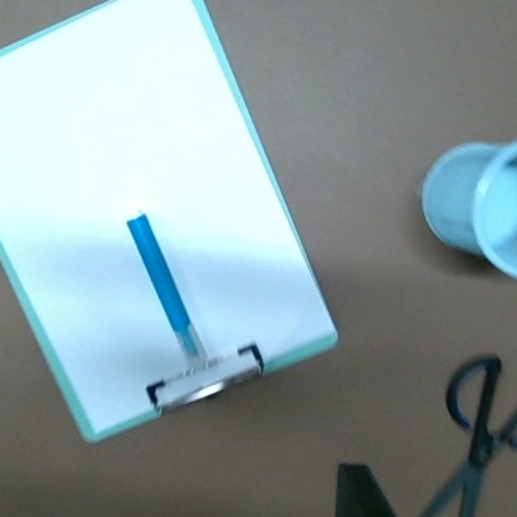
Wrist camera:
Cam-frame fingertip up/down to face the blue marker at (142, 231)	Up
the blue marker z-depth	18.1 inches
